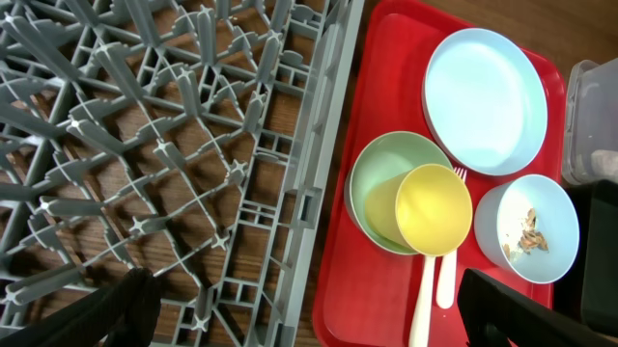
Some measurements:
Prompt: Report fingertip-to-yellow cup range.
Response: 0.253 meters.

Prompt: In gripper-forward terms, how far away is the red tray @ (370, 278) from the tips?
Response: 0.179 meters.

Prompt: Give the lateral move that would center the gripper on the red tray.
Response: 0.065 meters to the right.

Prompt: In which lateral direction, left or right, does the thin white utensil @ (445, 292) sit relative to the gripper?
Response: Right.

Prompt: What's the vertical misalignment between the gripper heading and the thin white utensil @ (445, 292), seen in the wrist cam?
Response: 0.198 meters down.

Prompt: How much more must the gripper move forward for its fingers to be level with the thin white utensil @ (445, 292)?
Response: 0.182 meters.

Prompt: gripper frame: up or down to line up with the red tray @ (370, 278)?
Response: Down.

